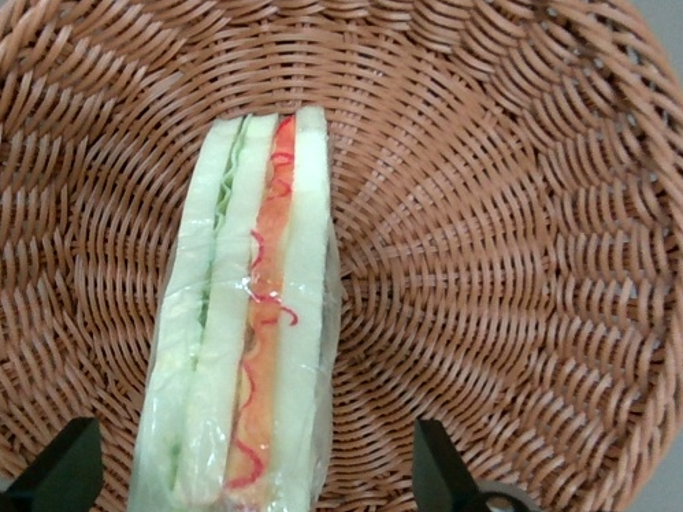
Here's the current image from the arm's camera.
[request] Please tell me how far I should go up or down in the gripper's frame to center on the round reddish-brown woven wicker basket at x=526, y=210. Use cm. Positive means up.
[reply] 6.2
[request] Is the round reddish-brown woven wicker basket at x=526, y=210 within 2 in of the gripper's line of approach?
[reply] no
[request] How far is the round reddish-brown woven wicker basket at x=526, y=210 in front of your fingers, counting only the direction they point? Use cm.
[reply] 6.7
